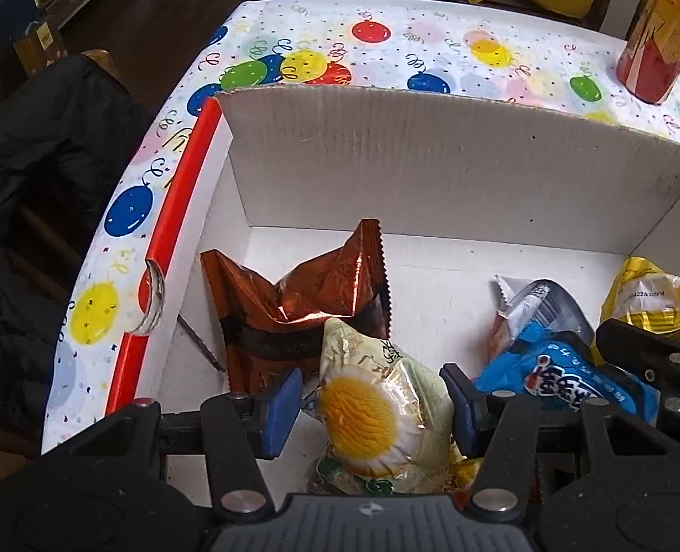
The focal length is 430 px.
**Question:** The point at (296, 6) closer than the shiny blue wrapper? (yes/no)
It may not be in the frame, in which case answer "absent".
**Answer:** No.

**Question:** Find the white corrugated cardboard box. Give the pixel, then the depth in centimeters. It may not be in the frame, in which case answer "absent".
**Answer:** (432, 165), 21.7 centimeters

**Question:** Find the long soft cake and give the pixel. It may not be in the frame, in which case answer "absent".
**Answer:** absent

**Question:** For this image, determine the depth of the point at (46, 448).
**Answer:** The point at (46, 448) has a depth from the camera of 20.3 centimeters.

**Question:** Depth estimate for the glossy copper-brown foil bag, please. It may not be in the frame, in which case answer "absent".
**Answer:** Looking through the camera, the glossy copper-brown foil bag is about 18.6 centimeters away.

